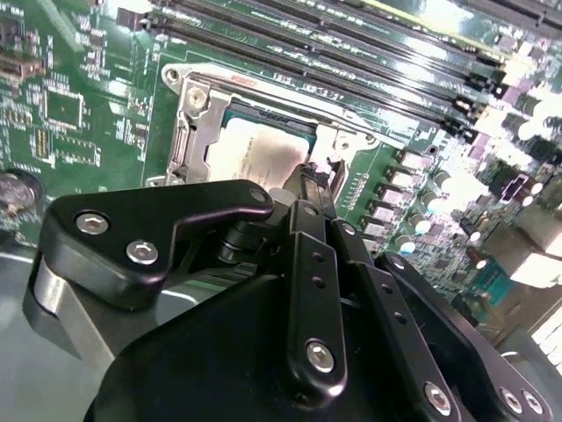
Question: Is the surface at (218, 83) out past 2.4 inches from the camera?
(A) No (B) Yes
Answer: (B) Yes

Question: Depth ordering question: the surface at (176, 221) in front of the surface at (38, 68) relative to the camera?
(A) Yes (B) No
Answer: (A) Yes

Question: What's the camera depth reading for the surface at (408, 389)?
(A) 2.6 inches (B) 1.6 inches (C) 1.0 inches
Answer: (A) 2.6 inches

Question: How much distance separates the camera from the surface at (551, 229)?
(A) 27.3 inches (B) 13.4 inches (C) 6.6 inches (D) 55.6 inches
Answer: (C) 6.6 inches

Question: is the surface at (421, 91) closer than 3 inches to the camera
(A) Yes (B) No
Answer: (B) No

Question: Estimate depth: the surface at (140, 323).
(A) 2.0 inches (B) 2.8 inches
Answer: (B) 2.8 inches

